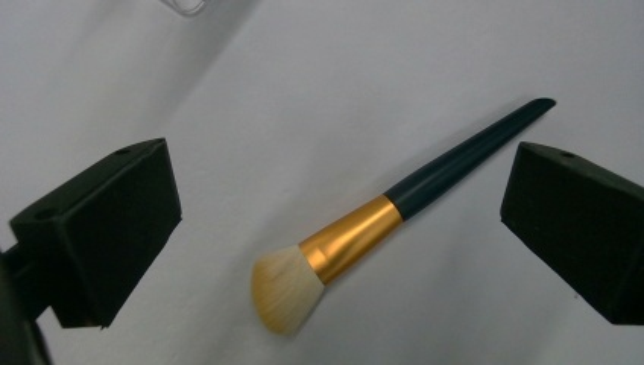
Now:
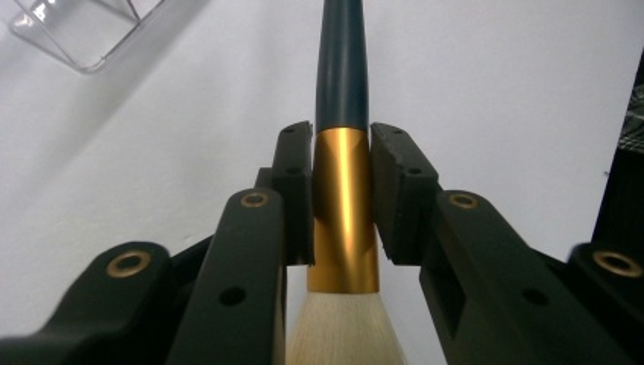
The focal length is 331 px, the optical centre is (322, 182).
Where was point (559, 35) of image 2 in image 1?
out of view
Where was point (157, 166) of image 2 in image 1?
[258, 117]
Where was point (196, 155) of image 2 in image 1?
[296, 108]
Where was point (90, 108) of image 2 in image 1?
[192, 53]
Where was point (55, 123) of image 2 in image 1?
[161, 68]
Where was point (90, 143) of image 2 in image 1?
[194, 90]
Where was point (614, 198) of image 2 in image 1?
out of view
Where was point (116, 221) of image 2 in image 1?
[221, 169]
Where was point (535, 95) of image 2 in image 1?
out of view
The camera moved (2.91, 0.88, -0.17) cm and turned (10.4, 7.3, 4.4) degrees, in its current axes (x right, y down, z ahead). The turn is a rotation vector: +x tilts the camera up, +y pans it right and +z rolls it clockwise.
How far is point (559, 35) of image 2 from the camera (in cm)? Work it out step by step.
Same point in image 1: out of view, so can't triangulate
Depth by eye ≈ 23.4 cm
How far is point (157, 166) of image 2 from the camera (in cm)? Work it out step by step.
Same point in image 1: (258, 117)
Lens distortion: small
Without the rotation = (258, 117) rotated by (-10.4, -7.3, -4.4) degrees = (212, 184)
Parallax in x = 212 - 157 = 55 px
Pixels from centre = 212 - 322 = -110 px
Depth = (focal length · move right - pixels from centre · move ahead) / parallax = (331 · 2.91 - (-110) · (-0.17)) / 55 = (963.21 - 18.7) / 55 = 944.51 / 55 = 17.2 cm
